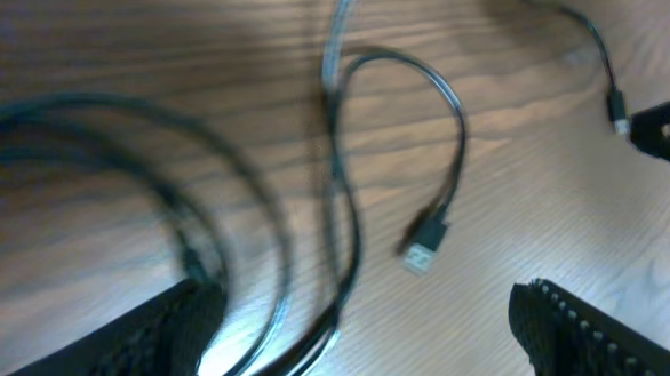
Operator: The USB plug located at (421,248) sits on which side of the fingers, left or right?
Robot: right
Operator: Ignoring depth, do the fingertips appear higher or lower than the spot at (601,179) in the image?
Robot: lower
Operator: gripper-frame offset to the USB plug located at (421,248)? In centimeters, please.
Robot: right 3 cm, then down 5 cm, then forward 9 cm
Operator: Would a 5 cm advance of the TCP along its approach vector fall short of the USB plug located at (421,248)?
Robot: yep
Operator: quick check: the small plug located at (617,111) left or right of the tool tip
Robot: right
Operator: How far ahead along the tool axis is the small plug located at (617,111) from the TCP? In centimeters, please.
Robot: 26 cm
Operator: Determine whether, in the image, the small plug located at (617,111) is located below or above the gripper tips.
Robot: above
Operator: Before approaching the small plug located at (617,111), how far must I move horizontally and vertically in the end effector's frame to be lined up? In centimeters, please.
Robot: right 23 cm, then down 3 cm
